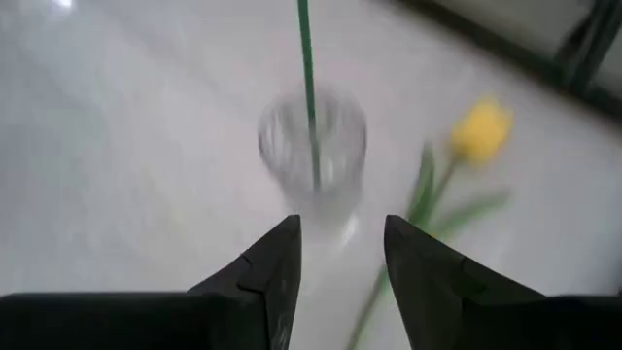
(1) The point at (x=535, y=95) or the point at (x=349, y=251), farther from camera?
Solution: the point at (x=535, y=95)
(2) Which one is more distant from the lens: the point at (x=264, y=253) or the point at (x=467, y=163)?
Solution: the point at (x=467, y=163)
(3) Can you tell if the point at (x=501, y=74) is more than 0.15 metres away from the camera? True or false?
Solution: true
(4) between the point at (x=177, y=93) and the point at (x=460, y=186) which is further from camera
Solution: the point at (x=177, y=93)
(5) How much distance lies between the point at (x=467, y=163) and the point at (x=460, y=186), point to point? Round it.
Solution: about 0.02 metres
